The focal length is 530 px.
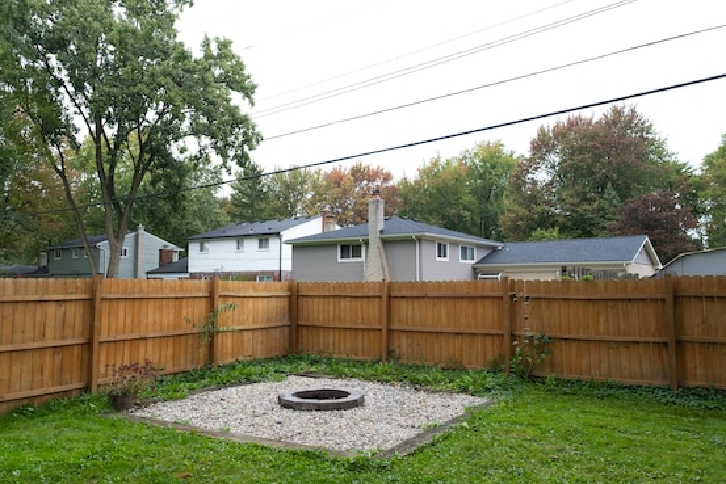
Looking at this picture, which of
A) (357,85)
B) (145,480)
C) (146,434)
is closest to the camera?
(145,480)

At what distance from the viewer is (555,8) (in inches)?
356

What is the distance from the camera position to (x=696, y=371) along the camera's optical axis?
7811 millimetres

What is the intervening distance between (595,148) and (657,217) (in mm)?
7367

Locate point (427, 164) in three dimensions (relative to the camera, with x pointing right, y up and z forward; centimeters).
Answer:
(548, 664, 4535)

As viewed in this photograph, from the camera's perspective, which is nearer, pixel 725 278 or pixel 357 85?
pixel 725 278

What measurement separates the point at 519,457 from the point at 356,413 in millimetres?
2648

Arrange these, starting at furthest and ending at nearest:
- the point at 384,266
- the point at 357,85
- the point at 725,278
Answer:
1. the point at 384,266
2. the point at 357,85
3. the point at 725,278

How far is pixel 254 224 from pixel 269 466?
2928 cm

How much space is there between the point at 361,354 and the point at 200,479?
276 inches

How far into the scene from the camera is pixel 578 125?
38.5m

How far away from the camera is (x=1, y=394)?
255 inches

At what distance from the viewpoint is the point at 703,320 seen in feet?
25.6

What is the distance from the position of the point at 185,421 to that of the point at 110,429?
90 centimetres

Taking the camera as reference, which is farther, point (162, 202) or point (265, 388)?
point (162, 202)

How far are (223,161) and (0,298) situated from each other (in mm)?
16971

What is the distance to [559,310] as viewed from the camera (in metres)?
9.04

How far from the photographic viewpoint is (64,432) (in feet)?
18.5

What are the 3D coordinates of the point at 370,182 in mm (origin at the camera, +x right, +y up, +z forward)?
(673, 5193, 46355)

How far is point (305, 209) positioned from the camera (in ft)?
151

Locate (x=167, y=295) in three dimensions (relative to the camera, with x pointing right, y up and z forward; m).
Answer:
(-3.42, -0.94, 9.12)

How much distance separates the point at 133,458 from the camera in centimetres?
471

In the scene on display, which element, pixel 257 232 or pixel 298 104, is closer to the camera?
pixel 298 104
